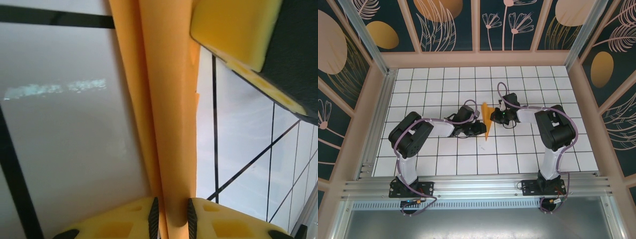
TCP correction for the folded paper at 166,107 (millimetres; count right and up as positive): -3, 44
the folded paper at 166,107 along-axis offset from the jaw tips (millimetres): 8
